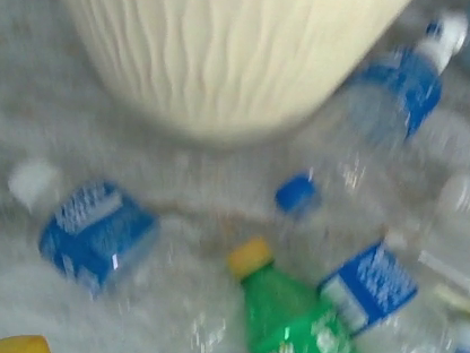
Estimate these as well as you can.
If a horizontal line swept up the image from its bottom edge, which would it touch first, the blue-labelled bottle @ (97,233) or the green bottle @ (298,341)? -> The green bottle
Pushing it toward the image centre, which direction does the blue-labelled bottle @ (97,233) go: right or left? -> Right
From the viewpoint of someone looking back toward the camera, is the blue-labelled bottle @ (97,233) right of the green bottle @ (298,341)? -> Yes
